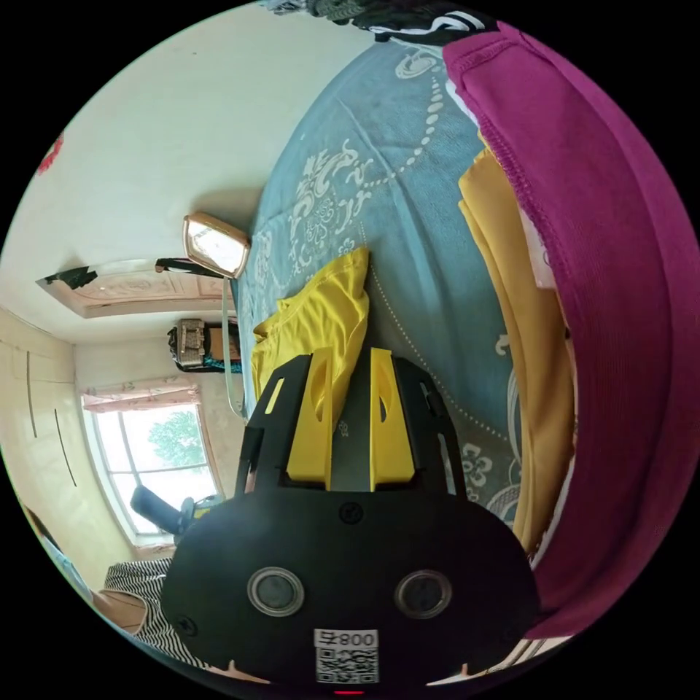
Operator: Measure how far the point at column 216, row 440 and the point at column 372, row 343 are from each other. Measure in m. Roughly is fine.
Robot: 3.57 m
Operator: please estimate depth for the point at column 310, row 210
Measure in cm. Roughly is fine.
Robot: 33 cm
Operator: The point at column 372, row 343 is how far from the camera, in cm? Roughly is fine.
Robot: 22 cm
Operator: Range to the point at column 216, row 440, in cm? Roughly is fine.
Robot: 267 cm
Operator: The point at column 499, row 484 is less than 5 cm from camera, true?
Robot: No
